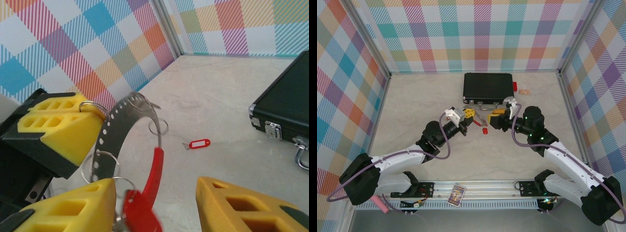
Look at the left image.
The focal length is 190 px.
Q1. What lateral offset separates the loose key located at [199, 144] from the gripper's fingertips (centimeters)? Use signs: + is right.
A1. 10.4

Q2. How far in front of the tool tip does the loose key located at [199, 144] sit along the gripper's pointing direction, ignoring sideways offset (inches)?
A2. 11.6

